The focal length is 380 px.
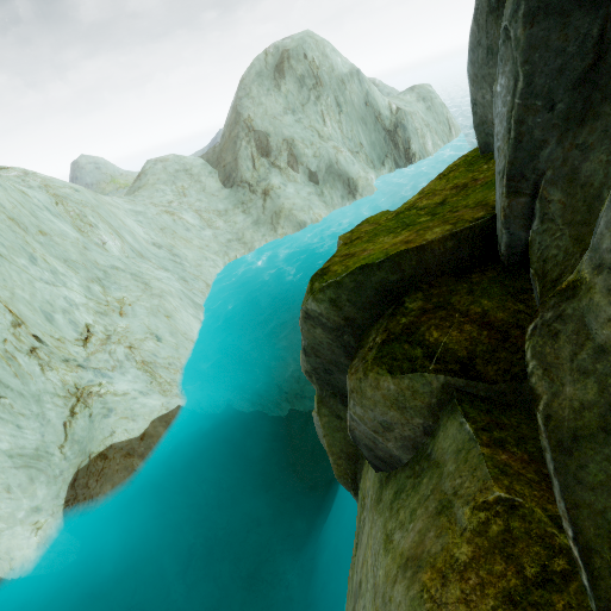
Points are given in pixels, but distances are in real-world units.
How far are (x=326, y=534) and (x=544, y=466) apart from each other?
939cm

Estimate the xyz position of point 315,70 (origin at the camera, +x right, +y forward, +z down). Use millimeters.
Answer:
(888, 34402, -21092)

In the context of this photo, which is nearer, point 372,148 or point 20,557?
point 20,557

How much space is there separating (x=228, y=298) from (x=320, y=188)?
13.3 m

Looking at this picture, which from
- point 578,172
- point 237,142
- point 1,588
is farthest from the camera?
point 237,142

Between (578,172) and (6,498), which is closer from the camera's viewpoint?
(578,172)

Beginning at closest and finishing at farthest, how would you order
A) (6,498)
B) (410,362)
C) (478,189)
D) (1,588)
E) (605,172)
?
1. (605,172)
2. (410,362)
3. (478,189)
4. (1,588)
5. (6,498)

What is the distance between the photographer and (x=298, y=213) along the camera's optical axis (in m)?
29.9

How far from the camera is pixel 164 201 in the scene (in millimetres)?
29790

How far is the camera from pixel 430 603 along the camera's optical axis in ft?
9.71

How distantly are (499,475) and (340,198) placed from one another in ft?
100

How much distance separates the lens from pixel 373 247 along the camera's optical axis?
6475 mm

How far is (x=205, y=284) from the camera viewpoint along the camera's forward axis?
80.7ft

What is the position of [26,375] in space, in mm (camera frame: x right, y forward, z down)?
(-9602, 13275, 2422)

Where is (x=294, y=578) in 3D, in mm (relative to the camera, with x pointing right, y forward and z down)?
(-306, 11172, 8032)

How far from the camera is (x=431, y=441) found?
4427mm

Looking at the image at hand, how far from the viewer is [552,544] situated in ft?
8.58

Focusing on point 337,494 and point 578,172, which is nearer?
point 578,172

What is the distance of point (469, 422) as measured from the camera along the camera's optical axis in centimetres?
378

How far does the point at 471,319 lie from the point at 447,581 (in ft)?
9.50

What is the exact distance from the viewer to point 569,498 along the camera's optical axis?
2211 mm

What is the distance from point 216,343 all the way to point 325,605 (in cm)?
1319

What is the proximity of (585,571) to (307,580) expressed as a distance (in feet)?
35.7
